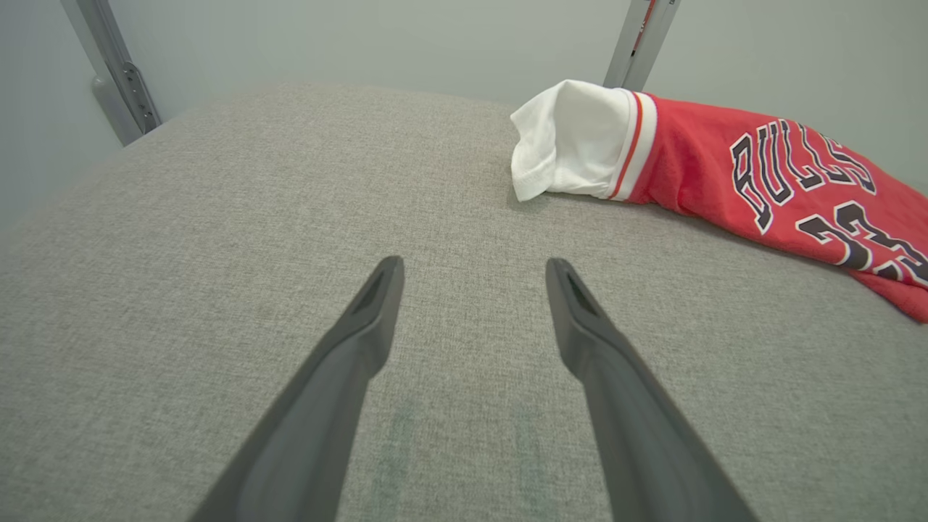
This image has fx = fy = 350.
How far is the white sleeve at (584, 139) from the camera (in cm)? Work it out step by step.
True size ~ 8.3 cm
Opposite edges: (520, 140), (653, 139)
Size in the image = sqrt((653 - 520)**2 + (140 - 139)**2) = 133 px
Depth = focal length * true size / size in the image = 350 * 8.3 / 133 = 21.8 cm
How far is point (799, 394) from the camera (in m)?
0.165
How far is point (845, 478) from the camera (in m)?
0.141
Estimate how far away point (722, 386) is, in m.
0.165
